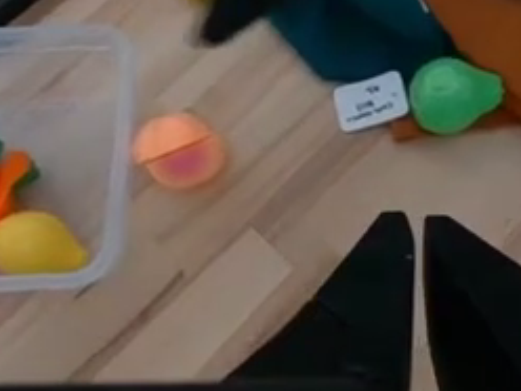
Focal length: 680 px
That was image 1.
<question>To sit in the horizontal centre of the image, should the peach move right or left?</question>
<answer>right</answer>
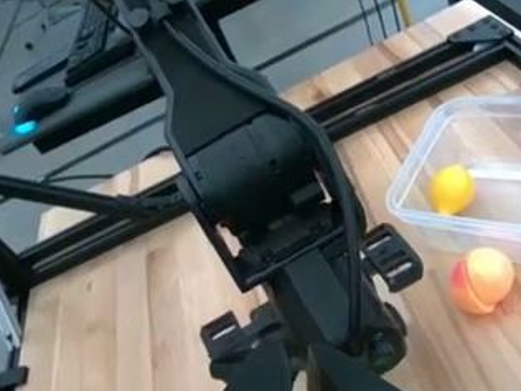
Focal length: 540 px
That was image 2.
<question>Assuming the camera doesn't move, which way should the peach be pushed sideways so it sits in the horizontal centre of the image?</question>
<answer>left</answer>
